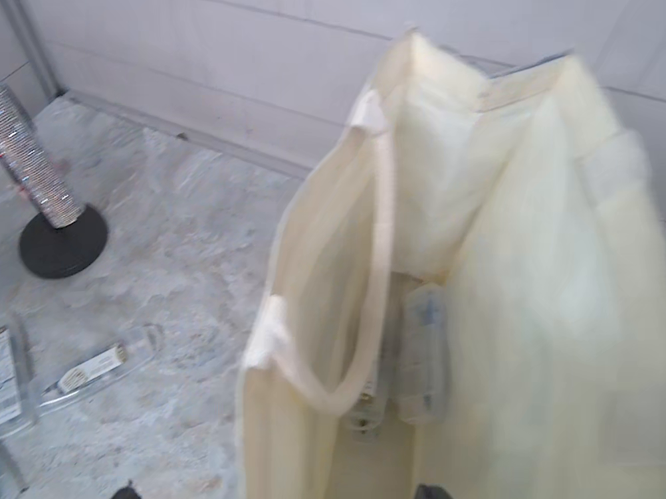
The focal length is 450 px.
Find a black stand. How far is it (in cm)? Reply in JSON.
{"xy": [56, 251], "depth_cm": 58.3}
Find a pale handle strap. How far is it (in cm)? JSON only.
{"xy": [273, 345], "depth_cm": 20.4}
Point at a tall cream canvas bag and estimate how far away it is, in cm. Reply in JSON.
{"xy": [477, 187], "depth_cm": 39.4}
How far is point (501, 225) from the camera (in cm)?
36.3
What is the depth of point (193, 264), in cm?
58.0
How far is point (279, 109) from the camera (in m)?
0.63
